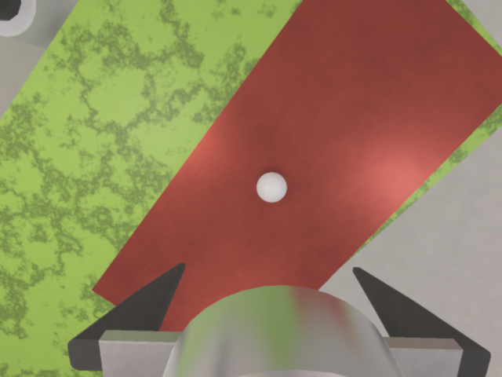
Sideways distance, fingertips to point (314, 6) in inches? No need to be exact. My estimate is 3 inches to the right.
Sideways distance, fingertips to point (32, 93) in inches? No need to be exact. My estimate is 13 inches to the left.
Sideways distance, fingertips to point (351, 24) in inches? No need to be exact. My estimate is 5 inches to the right.
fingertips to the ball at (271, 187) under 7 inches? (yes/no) No
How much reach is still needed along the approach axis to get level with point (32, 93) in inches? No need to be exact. Around 11 inches forward.
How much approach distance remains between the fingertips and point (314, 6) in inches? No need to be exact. I'd say 10 inches.
